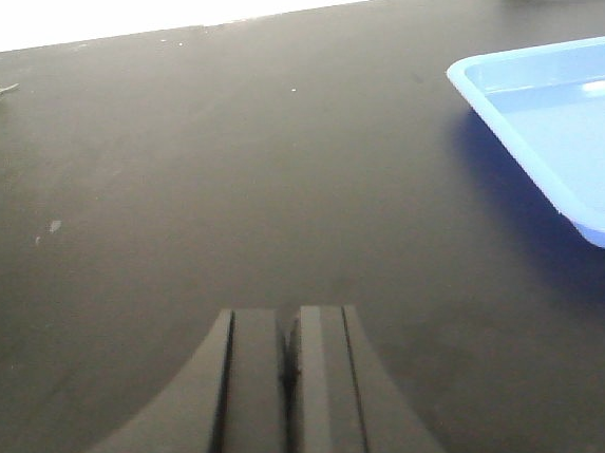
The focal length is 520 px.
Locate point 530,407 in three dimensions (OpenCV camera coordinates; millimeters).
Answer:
(97, 77, 230)

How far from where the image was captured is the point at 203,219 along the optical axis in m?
0.365

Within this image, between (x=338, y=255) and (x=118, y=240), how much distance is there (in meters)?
0.152

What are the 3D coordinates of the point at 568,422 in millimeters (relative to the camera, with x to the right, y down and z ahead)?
(109, 81, 223)

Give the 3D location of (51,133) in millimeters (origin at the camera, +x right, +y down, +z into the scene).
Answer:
(-245, -91, 502)

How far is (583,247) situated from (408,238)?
0.096 metres

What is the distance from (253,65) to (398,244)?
0.350 metres

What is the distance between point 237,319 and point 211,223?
0.258 m

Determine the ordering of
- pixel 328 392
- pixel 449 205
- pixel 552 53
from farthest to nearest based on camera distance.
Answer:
pixel 552 53 > pixel 449 205 > pixel 328 392

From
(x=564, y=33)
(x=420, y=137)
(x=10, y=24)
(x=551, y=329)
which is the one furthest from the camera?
(x=10, y=24)

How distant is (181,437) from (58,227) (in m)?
0.345

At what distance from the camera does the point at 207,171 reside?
41.6cm

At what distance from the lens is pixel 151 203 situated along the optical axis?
389 millimetres

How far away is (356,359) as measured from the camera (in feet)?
0.308

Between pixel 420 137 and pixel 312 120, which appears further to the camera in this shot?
pixel 312 120

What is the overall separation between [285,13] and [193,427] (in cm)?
72.3

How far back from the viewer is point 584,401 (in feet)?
0.754

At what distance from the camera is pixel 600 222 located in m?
0.283

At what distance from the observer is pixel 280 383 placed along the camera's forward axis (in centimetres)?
9.0

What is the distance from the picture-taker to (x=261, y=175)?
403 millimetres

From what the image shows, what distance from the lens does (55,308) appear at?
1.010 ft

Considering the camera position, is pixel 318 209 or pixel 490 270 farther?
pixel 318 209

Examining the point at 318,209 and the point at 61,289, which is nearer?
the point at 61,289
